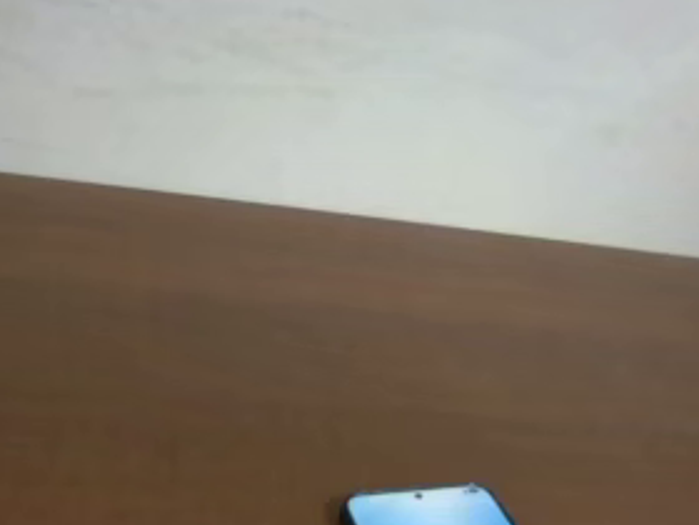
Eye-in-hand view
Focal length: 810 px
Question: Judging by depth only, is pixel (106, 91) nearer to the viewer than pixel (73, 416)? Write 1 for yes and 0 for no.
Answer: 0

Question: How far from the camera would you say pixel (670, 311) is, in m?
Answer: It's about 0.636 m away.

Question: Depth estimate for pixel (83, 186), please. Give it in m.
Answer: Approximately 0.590 m.

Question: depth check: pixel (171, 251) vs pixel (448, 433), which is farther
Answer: The more distant is pixel (171, 251).

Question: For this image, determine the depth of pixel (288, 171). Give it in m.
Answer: The depth is 0.625 m.

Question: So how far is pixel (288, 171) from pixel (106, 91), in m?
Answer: Roughly 0.147 m.

